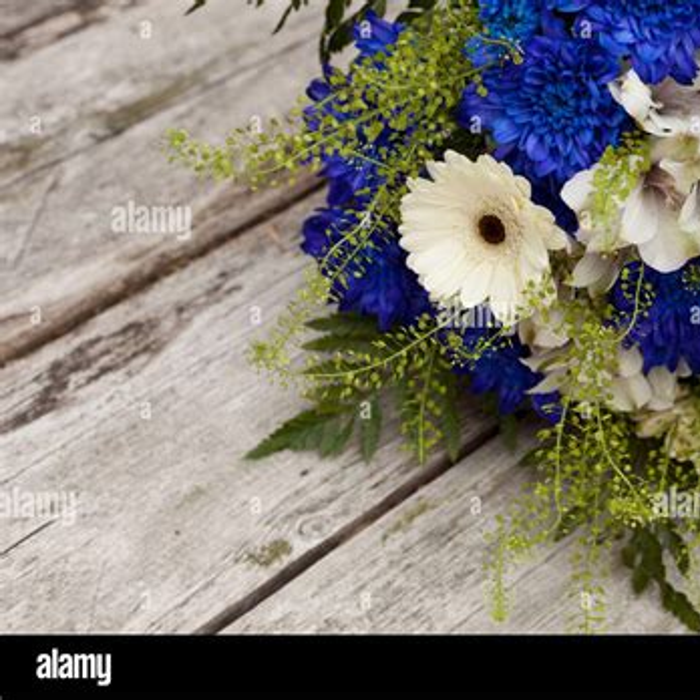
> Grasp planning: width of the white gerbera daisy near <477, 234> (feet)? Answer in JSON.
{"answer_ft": 0.3}
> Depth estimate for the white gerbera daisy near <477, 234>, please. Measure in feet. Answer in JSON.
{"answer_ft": 4.0}
